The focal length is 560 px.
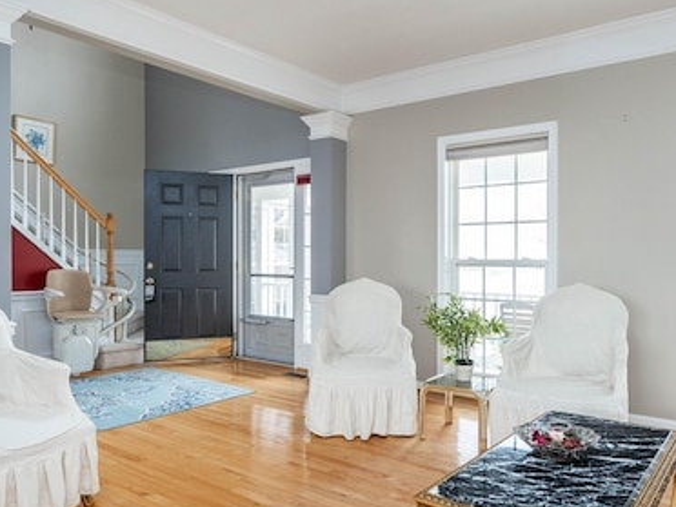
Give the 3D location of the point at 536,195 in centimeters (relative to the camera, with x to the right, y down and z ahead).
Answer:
(153, -44, 420)

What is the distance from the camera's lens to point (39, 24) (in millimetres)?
3344

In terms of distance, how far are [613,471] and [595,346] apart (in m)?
1.71

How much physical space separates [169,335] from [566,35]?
15.5ft

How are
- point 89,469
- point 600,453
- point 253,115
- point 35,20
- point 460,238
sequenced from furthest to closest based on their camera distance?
point 253,115 → point 460,238 → point 35,20 → point 89,469 → point 600,453

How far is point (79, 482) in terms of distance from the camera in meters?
2.56

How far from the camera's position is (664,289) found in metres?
3.57

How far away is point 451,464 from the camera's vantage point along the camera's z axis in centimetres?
315

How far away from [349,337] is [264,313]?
7.51 ft

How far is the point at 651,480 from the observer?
1714 mm

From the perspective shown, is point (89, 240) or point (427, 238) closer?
point (427, 238)

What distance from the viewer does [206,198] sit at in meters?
6.23

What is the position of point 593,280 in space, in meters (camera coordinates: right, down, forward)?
(1.81, 0.20, 3.85)

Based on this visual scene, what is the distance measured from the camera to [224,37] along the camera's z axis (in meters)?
4.09

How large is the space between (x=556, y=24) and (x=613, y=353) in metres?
2.22

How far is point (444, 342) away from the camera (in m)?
3.78

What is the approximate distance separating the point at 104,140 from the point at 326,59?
13.1 ft

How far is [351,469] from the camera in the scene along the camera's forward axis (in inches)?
123

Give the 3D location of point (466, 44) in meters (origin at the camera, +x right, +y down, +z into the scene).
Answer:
(0.96, -1.54, 4.13)

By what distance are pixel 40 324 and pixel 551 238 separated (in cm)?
478

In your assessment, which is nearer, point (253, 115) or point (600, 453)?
point (600, 453)

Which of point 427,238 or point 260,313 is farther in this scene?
point 260,313

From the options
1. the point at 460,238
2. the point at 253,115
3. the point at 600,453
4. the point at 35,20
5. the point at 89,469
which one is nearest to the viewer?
the point at 600,453
